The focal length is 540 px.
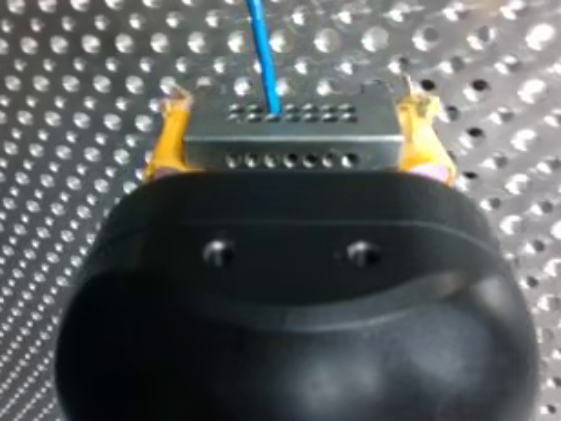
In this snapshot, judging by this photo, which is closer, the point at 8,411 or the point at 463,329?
the point at 463,329

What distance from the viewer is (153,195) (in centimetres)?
8.6

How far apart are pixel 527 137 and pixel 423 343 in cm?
17.8

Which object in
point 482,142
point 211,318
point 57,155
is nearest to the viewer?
point 211,318

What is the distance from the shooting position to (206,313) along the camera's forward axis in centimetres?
6.7

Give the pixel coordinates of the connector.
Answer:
(293, 131)

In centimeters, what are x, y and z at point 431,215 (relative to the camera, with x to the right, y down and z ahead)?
(2.3, 0.1, 8.2)

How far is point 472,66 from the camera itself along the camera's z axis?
0.698 ft

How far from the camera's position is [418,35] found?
21.4cm

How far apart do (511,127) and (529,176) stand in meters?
0.023

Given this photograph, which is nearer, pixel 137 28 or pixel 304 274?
pixel 304 274

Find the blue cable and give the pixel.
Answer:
[262,49]

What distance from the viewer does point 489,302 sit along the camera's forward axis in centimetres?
7.3

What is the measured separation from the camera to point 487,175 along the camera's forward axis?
0.233 metres

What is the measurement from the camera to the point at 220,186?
8.7 cm

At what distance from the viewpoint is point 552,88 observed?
20.7 centimetres

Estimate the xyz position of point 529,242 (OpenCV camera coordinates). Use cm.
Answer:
(11.0, 1.4, 24.3)
